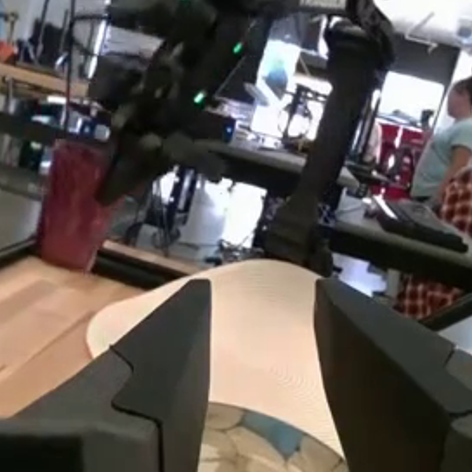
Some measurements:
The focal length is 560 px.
**Question:** Starting from the centre of the picture, which direction leads away from the red cup, right or left?
A) right B) left
**Answer:** A) right

**Question:** Suppose two grippers wait at opposite side edges of the image. Which one, right or left, has the longer reach to the red cup?
A) right B) left
**Answer:** A) right

